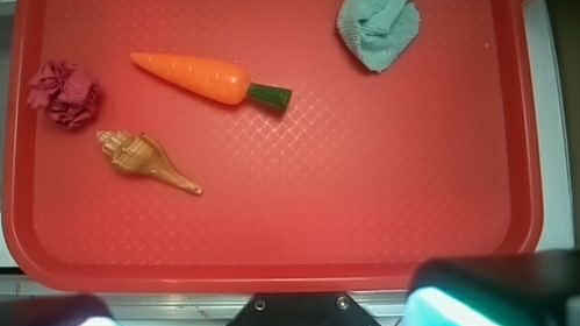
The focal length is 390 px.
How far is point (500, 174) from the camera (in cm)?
29.4
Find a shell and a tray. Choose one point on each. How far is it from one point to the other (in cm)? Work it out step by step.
Shell: at (143, 158), depth ≈ 26.6 cm
Tray: at (381, 189), depth ≈ 29.1 cm
Gap across the image ≈ 17.4 cm
Depth gap = 29.1 - 26.6 = 2.5 cm
Total distance = sqrt(gap across the image^2 + depth gap^2) = sqrt(17.4^2 + 2.5^2) = 17.6 cm
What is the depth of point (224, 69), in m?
0.272
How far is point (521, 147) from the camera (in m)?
0.289
